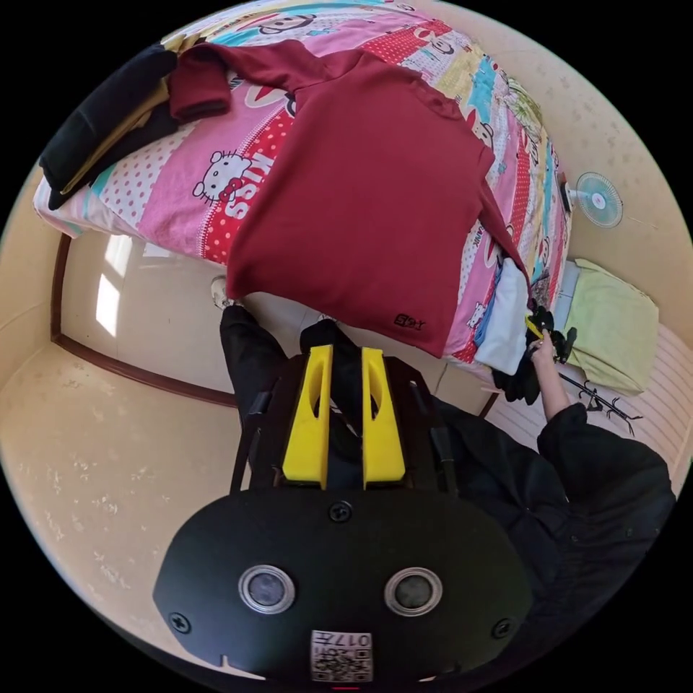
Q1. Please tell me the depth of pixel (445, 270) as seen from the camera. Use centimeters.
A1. The depth is 45.3 cm.

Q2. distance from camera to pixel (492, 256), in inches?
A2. Maybe 21.4 in.

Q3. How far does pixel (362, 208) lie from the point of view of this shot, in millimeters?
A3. Looks like 323 mm.

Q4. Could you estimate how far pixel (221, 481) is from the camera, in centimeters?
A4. Close to 63.3 cm.

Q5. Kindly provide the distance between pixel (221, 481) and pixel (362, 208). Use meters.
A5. Approximately 1.017 m.

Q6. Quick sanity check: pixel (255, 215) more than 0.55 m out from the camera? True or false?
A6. false

